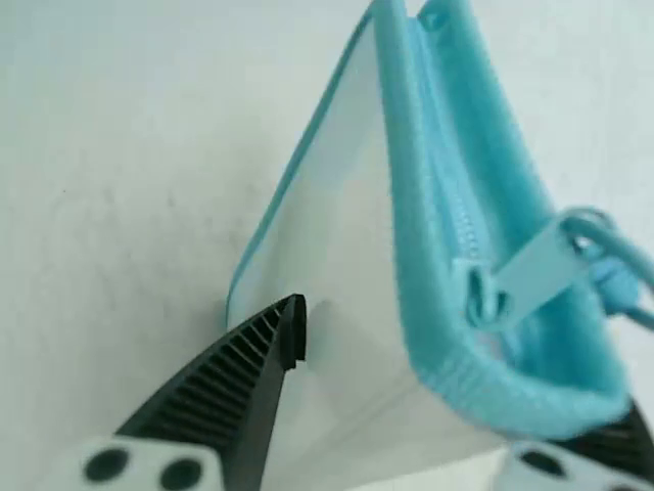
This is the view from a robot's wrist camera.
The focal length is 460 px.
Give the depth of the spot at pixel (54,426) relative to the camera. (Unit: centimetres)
~25.8 cm
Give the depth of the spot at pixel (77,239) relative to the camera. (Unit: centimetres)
~29.5 cm
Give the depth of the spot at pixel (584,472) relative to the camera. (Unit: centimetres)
~6.7 cm
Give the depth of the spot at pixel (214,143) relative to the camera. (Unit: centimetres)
~31.4 cm
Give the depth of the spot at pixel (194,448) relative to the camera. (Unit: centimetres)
~7.7 cm
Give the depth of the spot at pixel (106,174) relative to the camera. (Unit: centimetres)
~31.0 cm
